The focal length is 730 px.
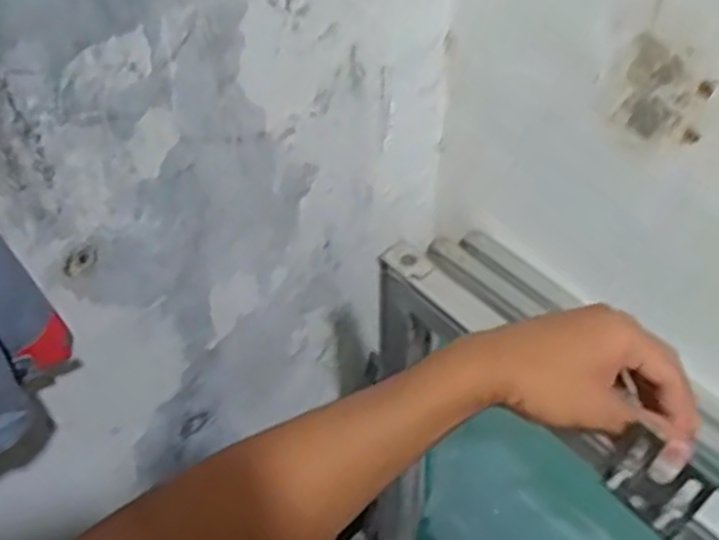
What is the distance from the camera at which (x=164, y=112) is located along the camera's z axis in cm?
55.5

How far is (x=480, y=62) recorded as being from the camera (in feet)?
2.400

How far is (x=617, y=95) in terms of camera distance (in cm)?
61.8

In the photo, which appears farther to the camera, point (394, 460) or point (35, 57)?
point (35, 57)

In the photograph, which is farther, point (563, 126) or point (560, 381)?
point (563, 126)

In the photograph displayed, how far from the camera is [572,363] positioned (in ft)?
1.383

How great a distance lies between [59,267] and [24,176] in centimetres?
8.7

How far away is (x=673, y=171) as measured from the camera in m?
0.617

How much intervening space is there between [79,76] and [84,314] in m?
0.212

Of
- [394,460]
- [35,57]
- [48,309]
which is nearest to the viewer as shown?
[394,460]

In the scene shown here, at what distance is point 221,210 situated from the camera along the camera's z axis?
0.651 m

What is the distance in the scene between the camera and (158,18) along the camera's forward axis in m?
0.505

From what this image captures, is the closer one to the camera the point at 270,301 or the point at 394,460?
the point at 394,460

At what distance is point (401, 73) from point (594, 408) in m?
0.414

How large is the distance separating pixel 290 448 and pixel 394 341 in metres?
0.218

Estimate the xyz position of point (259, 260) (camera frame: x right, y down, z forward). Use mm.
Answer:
(-101, -10, 732)

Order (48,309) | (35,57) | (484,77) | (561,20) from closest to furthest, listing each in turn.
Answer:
1. (35,57)
2. (48,309)
3. (561,20)
4. (484,77)

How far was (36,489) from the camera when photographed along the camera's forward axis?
680 mm

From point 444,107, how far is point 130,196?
0.372 m

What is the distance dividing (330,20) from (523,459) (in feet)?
1.305

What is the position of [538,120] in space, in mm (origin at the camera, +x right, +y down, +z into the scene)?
(170, -143, 712)

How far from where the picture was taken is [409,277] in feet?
1.794

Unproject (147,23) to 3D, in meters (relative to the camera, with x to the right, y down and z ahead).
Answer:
(-0.148, -0.171, 0.503)
